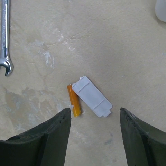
Q: In which lateral direction, left or right, does the battery at column 74, row 100 sit relative to the gripper?
A: left
Q: From the jaws, how far left or right is the wrench at column 5, row 38 (cm)?
A: 12.3 centimeters left
Q: After going 1.6 centimeters forward, am I still short of the battery at column 74, row 100? Return a boolean.
A: true
Q: In 3D, how far are the fingertips from the cover at column 92, row 96 (cm)?
A: approximately 5.0 centimeters
Q: How far away from the viewer does the wrench at column 5, row 38 sit (cm)?
A: approximately 20.2 centimeters
